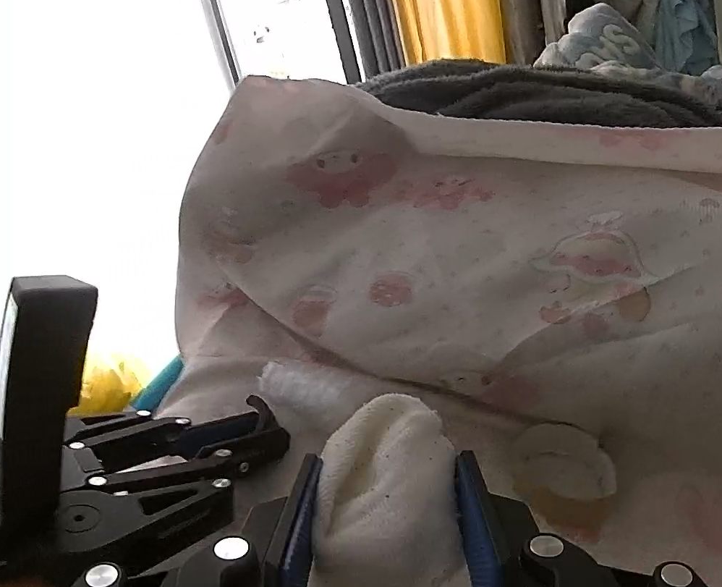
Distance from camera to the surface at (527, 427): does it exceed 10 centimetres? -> yes
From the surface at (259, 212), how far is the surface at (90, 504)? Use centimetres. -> 24.5 centimetres
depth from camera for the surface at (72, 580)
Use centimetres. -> 10.2 centimetres
